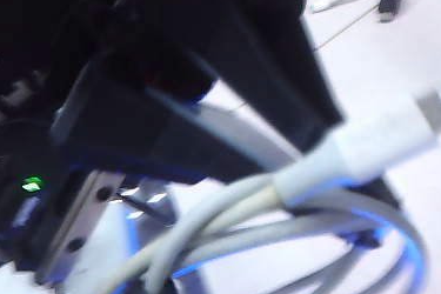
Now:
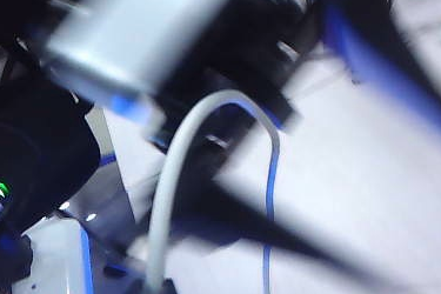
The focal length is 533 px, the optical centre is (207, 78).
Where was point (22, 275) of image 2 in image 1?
[73, 263]
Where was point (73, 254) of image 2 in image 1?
[117, 234]
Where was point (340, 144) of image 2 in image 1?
[372, 86]
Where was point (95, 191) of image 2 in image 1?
hidden
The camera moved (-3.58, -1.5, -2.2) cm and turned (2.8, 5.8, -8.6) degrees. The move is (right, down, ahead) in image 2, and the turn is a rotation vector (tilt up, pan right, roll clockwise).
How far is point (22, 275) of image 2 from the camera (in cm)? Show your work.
Same point in image 1: (73, 263)
Lens distortion: small
Without the rotation = (73, 263) rotated by (-2.8, -5.8, 8.6) degrees = (-19, 272)
Disparity in x = -19 - 22 = -41 px
Pixels from centre = -19 - 207 = -226 px
Depth = (focal length * move right - pixels from centre * move ahead) / disparity = (533 * (-3.58) - (-226) * (-2.2)) / (-41) = (-1908.14 - 497.2) / (-41) = -2405.34 / (-41) = 58.7 cm
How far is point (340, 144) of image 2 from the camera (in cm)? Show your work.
Same point in image 1: (372, 86)
Lens distortion: small
Without the rotation = (372, 86) rotated by (-2.8, -5.8, 8.6) degrees = (310, 132)
Disparity in x = 310 - 340 = -30 px
Pixels from centre = 310 - 207 = 103 px
Depth = (focal length * move right - pixels from centre * move ahead) / disparity = (533 * (-3.58) - 103 * (-2.2)) / (-30) = (-1908.14 - (-226.6)) / (-30) = -1681.54 / (-30) = 56.1 cm
